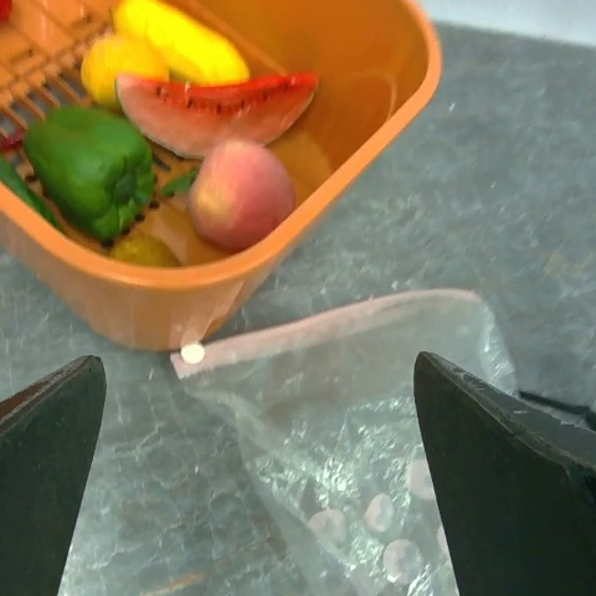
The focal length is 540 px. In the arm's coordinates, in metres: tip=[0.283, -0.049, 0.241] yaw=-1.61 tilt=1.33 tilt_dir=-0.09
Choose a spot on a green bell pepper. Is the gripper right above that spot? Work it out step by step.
Green bell pepper: at (91, 165)
Going straight down, the gripper lands at: (190, 476)
Offset right in the picture ≈ -0.077 m
Offset up in the picture ≈ 0.173 m
Picture right, in the arm's axes = (cos(yaw), sin(yaw)) = (cos(-1.61), sin(-1.61)) = (-0.039, -0.999)
Picture up, in the arm's axes = (-sin(yaw), cos(yaw)) = (0.999, -0.039)
Move = offset right × picture right + offset up × picture up = -0.077 × (-0.039, -0.999) + 0.173 × (0.999, -0.039) = (0.176, 0.070) m
New position = tip + move = (0.283, -0.049) + (0.176, 0.070) = (0.459, 0.021) m
Length of the move = √(0.176² + 0.070²) = 0.189 m
Lined up (within 0.02 m)? 0.189 ≥ 0.02, so no
